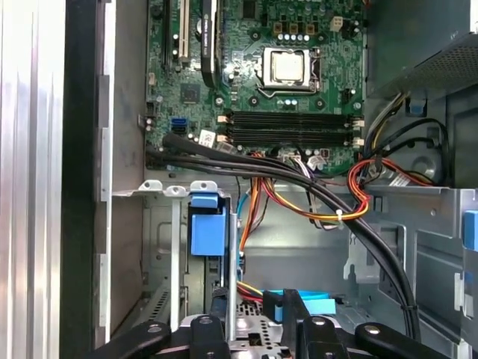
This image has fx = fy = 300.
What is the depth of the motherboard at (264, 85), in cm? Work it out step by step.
Physical size: about 24.3 cm
Edges: (147, 84), (361, 87)
Apparent size = sqrt((361 - 147)^2 + (87 - 84)^2) = 214 px
Distance = focal length * physical size / apparent size = 300 * 24.3 / 214 = 34.1 cm
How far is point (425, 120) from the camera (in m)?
0.305
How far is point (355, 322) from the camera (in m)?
0.284
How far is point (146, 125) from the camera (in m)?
0.325
